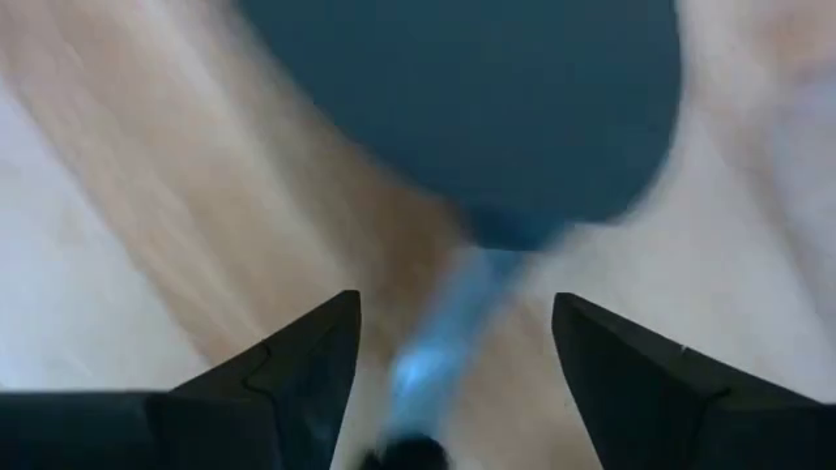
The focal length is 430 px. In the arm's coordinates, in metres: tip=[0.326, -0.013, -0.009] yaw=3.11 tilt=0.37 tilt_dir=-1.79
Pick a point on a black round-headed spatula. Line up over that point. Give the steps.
Black round-headed spatula: pixel (497, 118)
Where the gripper would land: (457, 307)
Gap right in the image ~ 0.009 m
Gap up in the image ~ 0.049 m
Image right, in the arm's axes = (cos(yaw), sin(yaw)) = (cos(3.11), sin(3.11)) = (-1.000, 0.032)
Image up, in the arm's axes = (-sin(yaw), cos(yaw)) = (-0.032, -1.000)
Move = gap right * image right + gap up * image up = 0.009 * (-1.000, 0.032) + 0.049 * (-0.032, -1.000) = (-0.011, -0.049) m
New position = tip + move = (0.326, -0.013) + (-0.011, -0.049) = (0.315, -0.062) m
Distance to move = sqrt((-0.011)**2 + (-0.049)**2) = 0.050 m
Already lined up (within 0.02 m)? 0.050 >= 0.02, so no
